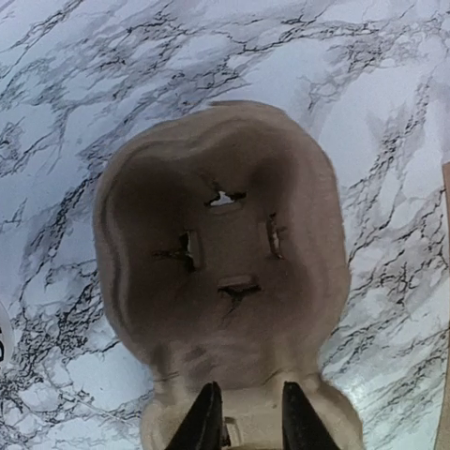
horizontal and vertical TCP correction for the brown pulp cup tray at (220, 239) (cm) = left: 1.5, up: 1.8
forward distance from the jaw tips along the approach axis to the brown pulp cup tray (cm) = 7.8
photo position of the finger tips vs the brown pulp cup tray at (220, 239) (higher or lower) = lower
